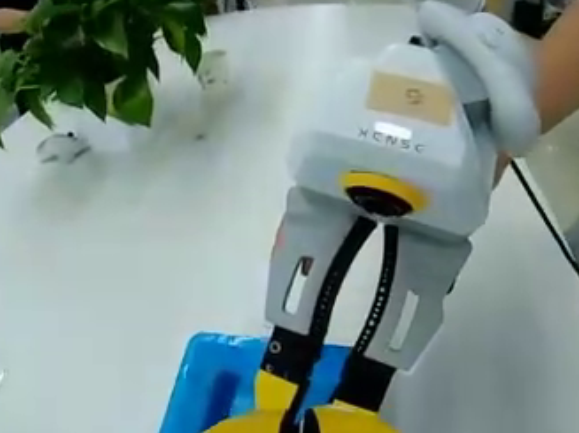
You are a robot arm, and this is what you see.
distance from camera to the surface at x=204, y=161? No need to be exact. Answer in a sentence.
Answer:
The distance from the camera to the surface at x=204, y=161 is 20 in.
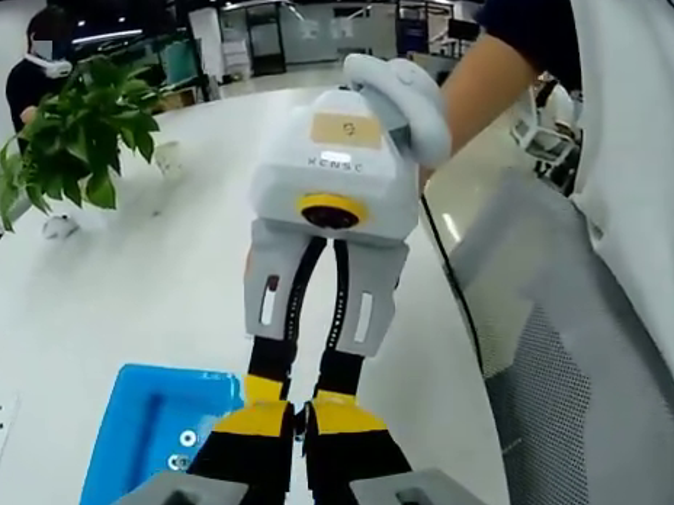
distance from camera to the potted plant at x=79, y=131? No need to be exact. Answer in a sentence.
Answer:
The distance from the camera to the potted plant at x=79, y=131 is 12 in.
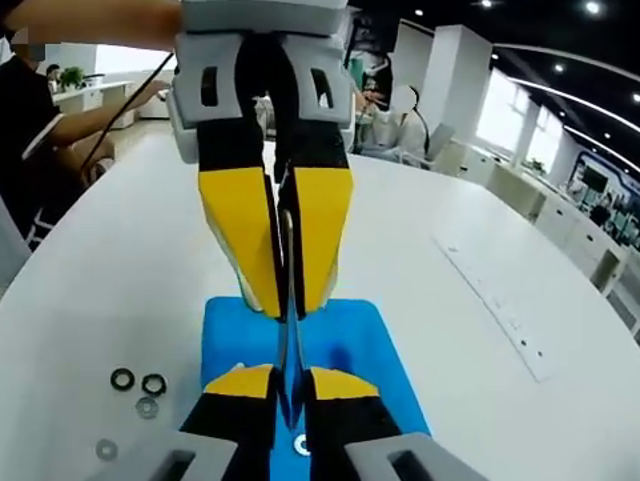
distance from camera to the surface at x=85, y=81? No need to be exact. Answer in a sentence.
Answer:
The distance from the camera to the surface at x=85, y=81 is 93 in.
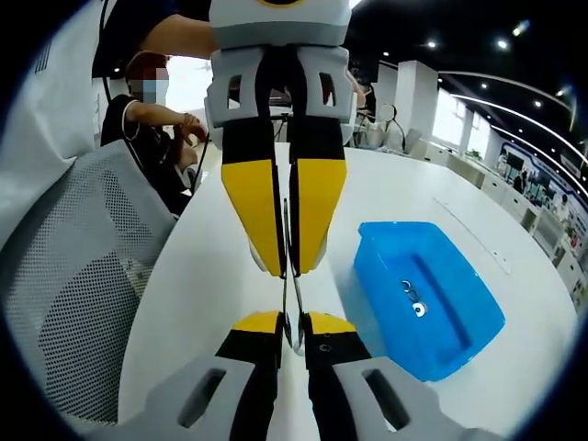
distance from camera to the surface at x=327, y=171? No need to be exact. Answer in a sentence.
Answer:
The distance from the camera to the surface at x=327, y=171 is 3 in.
